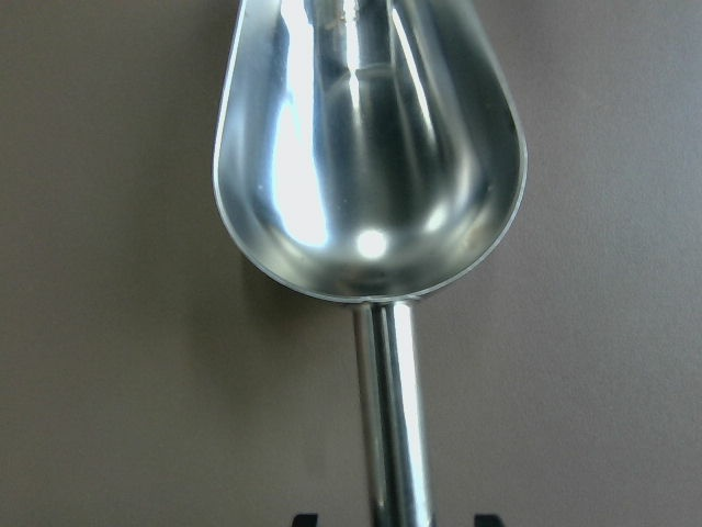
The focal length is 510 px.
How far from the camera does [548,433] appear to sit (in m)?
0.19

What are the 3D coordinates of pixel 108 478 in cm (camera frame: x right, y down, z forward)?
(-9.3, 8.2, 19.2)

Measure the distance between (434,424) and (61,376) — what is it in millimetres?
144

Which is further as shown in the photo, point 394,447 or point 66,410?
point 66,410

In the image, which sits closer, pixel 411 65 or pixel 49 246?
pixel 411 65

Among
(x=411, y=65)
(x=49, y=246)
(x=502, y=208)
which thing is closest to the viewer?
(x=502, y=208)

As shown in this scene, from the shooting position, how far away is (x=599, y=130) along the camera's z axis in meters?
0.20

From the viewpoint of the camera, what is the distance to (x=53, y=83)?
0.21 meters

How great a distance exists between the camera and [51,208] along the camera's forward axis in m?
0.20

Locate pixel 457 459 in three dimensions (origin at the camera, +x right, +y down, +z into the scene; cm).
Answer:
(3.9, 7.3, 18.8)

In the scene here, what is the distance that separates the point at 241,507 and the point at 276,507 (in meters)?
0.01

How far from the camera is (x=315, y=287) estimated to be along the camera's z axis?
153 mm

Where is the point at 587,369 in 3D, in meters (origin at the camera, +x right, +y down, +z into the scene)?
(0.087, 0.040, 0.189)

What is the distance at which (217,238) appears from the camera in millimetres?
199

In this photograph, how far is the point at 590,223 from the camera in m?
0.19

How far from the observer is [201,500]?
190 millimetres

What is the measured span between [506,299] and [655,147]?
8.3cm

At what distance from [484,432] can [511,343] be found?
0.03m

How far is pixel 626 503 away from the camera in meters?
0.18

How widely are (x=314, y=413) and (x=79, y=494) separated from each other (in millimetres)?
94

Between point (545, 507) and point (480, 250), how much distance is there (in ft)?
0.34

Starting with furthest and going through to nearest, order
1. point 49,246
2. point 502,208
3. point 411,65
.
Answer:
point 49,246 > point 411,65 > point 502,208
